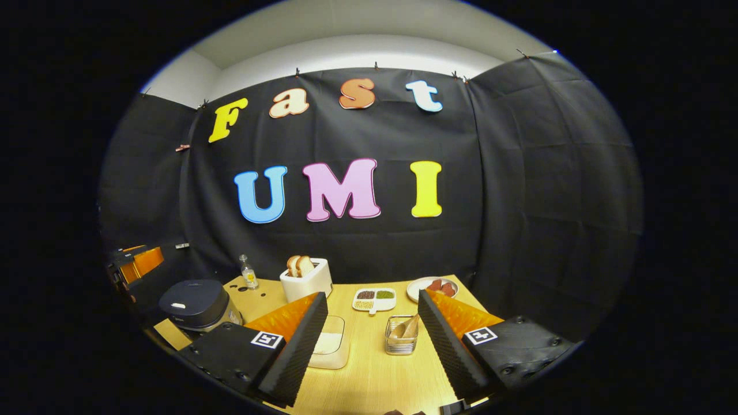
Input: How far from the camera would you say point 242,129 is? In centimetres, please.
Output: Around 73.3 centimetres.
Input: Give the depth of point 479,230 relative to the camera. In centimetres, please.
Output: Around 96.6 centimetres.
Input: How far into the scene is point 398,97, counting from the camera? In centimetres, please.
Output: Around 85.1 centimetres.
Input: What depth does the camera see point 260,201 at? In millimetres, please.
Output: Around 822 millimetres.
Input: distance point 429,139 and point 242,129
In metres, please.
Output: Around 1.032 metres.
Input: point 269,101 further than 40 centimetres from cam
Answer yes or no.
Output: Yes.
